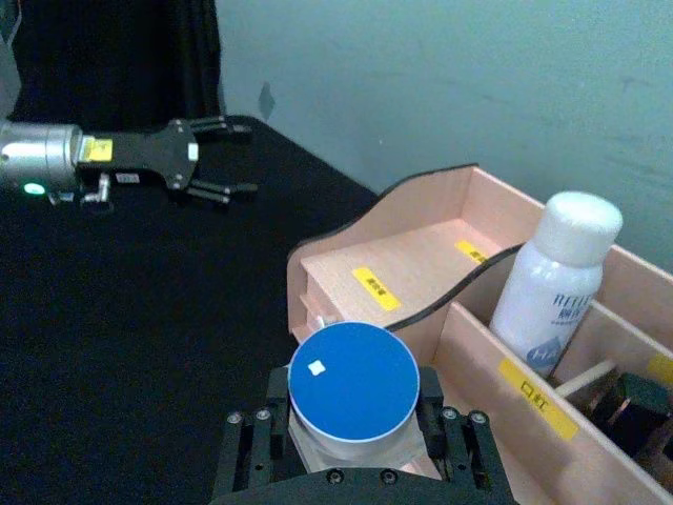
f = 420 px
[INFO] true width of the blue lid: 4.6 centimeters
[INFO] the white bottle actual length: 9.8 centimeters
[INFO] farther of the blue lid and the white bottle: The white bottle
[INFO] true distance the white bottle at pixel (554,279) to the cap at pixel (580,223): 3.2 centimeters
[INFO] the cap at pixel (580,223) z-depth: 19.7 centimeters
